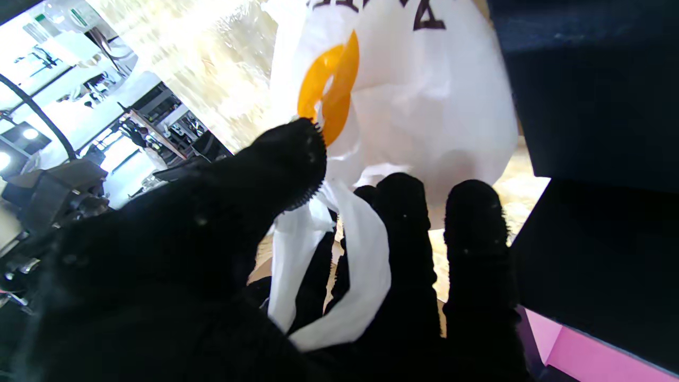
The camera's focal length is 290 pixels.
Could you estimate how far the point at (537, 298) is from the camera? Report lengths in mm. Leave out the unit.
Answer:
100
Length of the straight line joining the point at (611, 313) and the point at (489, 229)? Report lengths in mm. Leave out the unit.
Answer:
42
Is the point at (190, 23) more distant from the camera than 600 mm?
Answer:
no
